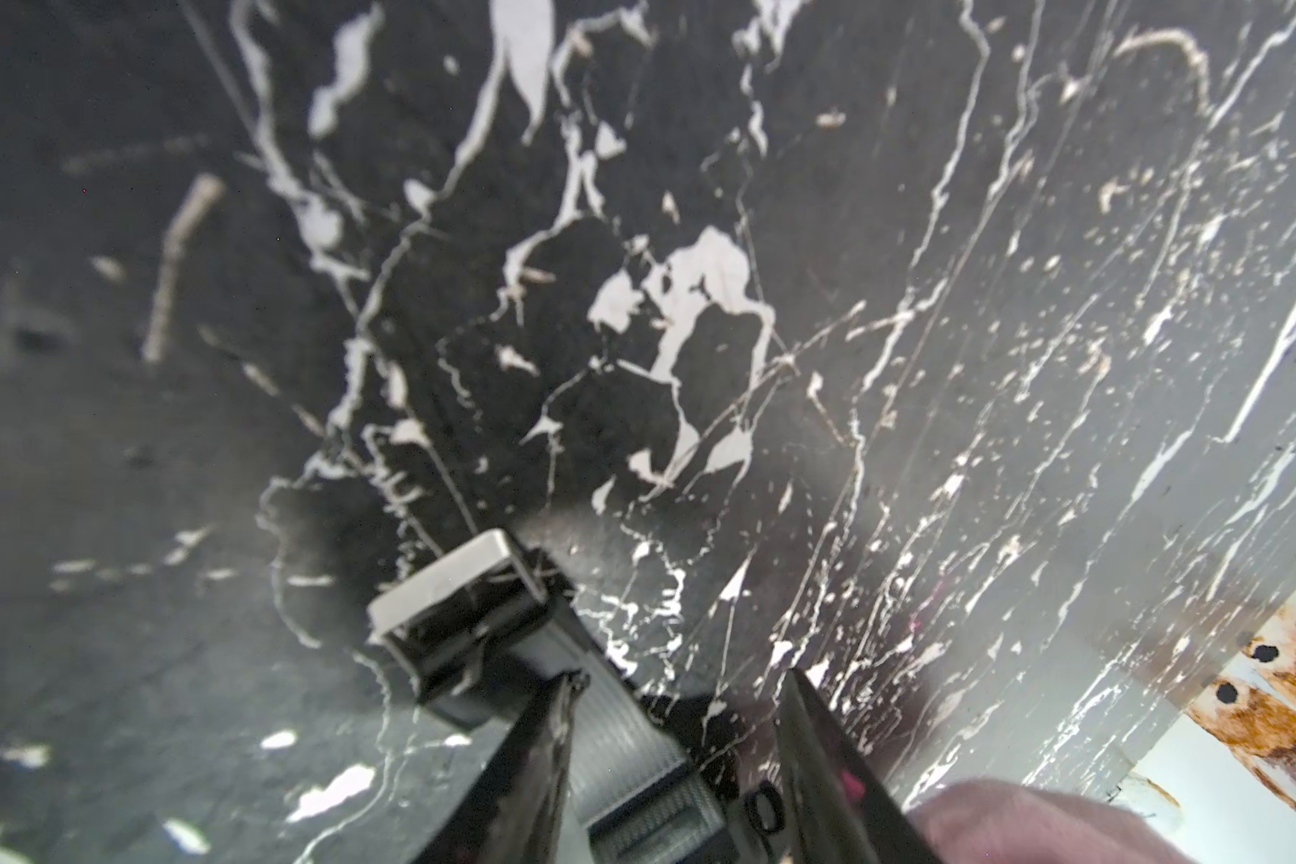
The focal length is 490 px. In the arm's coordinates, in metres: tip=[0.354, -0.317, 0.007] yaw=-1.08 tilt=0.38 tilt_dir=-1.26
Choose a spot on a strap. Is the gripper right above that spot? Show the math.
Strap: at (614, 757)
Where the gripper would land: (661, 647)
Error right in the image ≈ -0.014 m
Error up in the image ≈ -0.018 m
Image right, in the arm's axes = (cos(yaw), sin(yaw)) = (cos(-1.08), sin(-1.08)) = (0.471, -0.882)
Image up, in the arm's axes = (-sin(yaw), cos(yaw)) = (0.882, 0.471)
Move = error right × image right + error up × image up = -0.014 × (0.471, -0.882) + (-0.018) × (0.882, 0.471) = (-0.022, 0.004) m
Target = tip + move = (0.354, -0.317) + (-0.022, 0.004) = (0.332, -0.313) m
Length of the move = √((-0.022)² + 0.004²) = 0.022 m
Lined up (within 0.02 m)? 0.022 ≥ 0.02, so no
